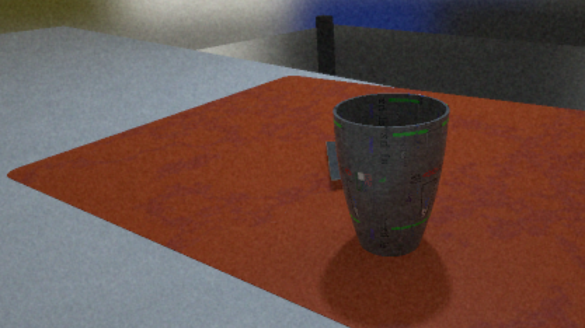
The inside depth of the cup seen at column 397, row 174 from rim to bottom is 82mm.
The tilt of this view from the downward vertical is 67 deg.
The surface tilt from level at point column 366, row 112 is 88 deg.
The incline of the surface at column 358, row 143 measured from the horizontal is 88 deg.
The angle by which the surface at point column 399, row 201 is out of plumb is 8 deg.
